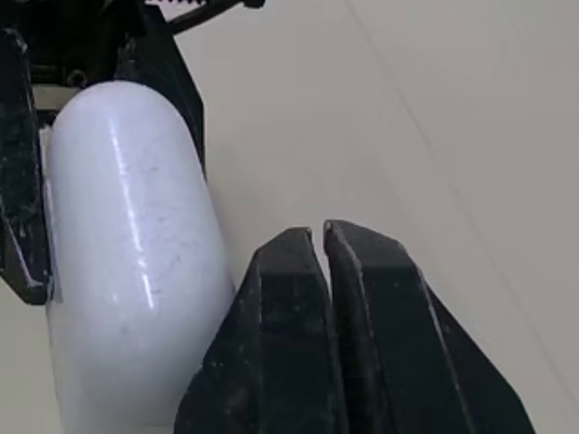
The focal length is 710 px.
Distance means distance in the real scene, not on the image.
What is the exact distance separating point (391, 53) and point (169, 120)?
297 mm

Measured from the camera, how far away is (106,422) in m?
0.082

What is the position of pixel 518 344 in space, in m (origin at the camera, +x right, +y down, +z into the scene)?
(0.089, 0.050, 0.284)

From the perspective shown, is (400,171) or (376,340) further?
(400,171)

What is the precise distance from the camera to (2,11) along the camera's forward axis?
0.137m

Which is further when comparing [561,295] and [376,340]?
[561,295]

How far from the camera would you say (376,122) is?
35.1cm

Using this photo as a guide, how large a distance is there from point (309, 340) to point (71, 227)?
0.041 meters

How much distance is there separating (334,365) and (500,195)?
28.6cm

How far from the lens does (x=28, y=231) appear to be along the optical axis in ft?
0.315

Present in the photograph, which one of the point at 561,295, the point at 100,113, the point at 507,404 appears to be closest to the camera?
the point at 507,404

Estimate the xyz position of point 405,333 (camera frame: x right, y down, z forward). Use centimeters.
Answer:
(1.1, 1.1, 6.9)

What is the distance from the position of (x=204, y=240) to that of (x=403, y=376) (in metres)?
0.034

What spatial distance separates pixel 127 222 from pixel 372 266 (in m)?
0.032

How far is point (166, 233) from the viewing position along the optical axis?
8.8 cm

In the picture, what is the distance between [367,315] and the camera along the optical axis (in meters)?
0.071

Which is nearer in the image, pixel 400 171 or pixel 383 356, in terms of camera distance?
pixel 383 356

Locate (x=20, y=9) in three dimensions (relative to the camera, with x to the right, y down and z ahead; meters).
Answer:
(-0.059, -0.045, 0.150)

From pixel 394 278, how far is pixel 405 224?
0.242 m

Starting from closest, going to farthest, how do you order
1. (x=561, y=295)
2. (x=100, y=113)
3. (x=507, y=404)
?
(x=507, y=404) → (x=100, y=113) → (x=561, y=295)

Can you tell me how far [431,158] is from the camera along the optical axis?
0.342 meters

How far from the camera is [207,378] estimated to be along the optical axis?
6.6 cm

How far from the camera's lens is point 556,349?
28.5 centimetres
